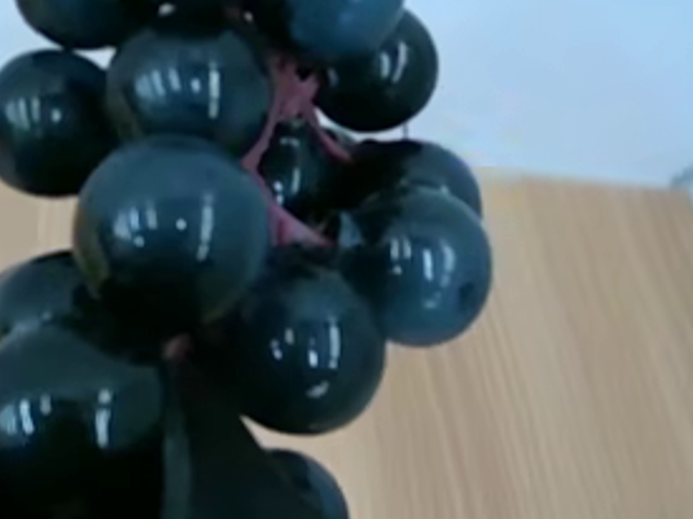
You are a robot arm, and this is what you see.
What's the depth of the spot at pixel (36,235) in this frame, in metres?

0.374 m

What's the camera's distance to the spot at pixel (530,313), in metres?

0.456 m

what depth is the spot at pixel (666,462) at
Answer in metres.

0.453 m

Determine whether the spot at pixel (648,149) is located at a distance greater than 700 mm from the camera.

no

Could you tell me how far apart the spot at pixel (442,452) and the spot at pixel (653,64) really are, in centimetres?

18.1 cm

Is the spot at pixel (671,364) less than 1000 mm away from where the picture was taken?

yes

